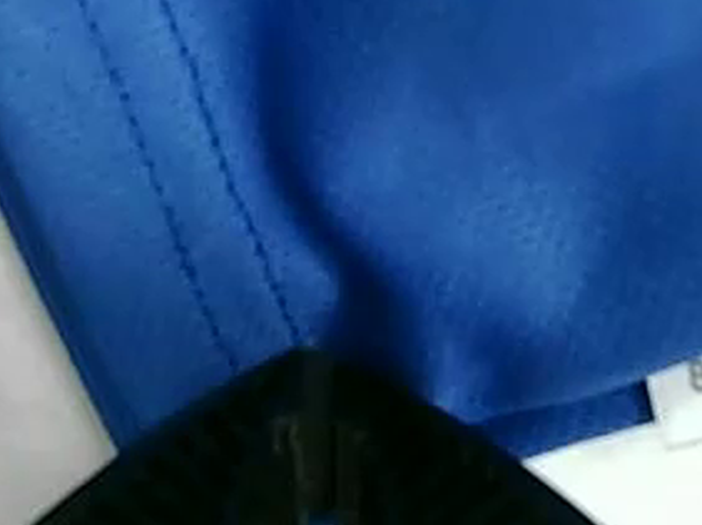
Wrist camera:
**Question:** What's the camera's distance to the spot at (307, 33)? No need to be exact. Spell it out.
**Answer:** One hundred nine millimetres.

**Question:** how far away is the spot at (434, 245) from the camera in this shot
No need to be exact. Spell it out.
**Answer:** One hundred eleven millimetres.

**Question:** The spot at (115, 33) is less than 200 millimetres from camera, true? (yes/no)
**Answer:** Yes.

